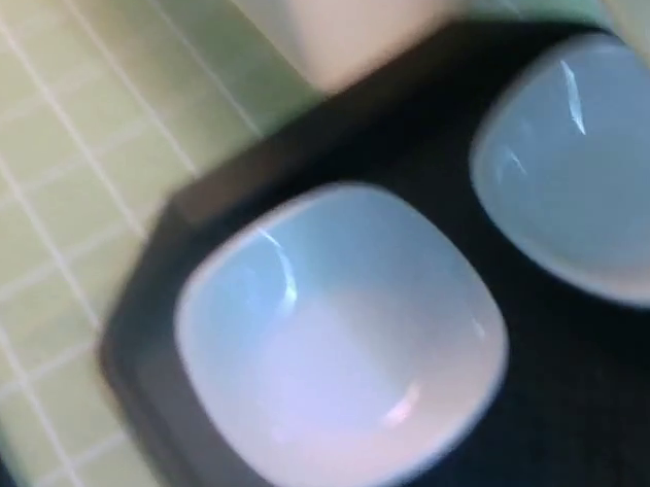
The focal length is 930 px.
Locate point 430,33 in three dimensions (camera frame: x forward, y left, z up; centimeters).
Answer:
(43.9, -5.0, 10.0)

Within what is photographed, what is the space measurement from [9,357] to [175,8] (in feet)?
0.66

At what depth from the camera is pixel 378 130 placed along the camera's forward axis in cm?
42.1

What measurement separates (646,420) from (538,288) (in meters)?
0.07

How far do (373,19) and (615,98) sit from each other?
0.375ft

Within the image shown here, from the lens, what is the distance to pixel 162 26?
494 millimetres

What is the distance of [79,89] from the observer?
48.3 centimetres

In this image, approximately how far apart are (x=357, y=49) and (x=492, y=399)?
0.541ft

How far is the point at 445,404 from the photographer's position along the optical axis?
0.37m

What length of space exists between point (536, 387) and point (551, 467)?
33 mm

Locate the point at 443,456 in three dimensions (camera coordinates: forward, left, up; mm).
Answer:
(373, -47, -85)

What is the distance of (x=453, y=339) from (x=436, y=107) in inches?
4.49

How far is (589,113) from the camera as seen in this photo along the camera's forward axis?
412 millimetres

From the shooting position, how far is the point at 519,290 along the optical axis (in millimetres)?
402

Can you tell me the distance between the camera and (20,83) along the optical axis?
48.9cm

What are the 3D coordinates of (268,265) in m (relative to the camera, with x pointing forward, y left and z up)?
(0.395, 0.024, -0.009)

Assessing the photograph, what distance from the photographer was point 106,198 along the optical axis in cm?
45.1

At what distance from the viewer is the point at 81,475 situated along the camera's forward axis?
0.39 metres
